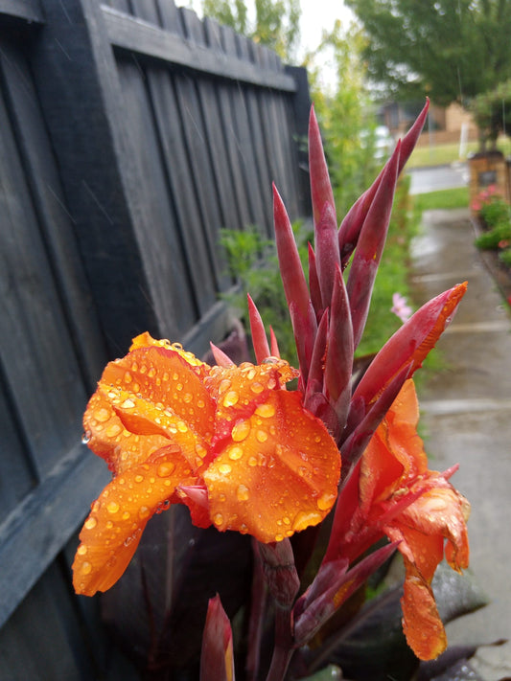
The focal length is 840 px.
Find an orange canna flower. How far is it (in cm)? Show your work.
Pixel: (415, 517)
Endpoints: (404, 385), (436, 655)
Span in the image = sqrt((436 - 404)^2 + (655 - 385)^2) = 272 px
Real span: about 11.8 cm
Distance = focal length * real span / span in the image = 840 * 11.8 / 272 = 36.4 cm
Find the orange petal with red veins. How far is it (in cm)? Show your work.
Pixel: (274, 471)
Endpoints: (240, 531), (307, 412)
Span in the image = sqrt((307 - 240)^2 + (531 - 412)^2) = 137 px
Real span: about 5.6 cm
Distance = focal length * real span / span in the image = 840 * 5.6 / 137 = 34.3 cm
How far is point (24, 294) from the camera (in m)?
0.46
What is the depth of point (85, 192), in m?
0.49
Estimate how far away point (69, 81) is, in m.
0.48
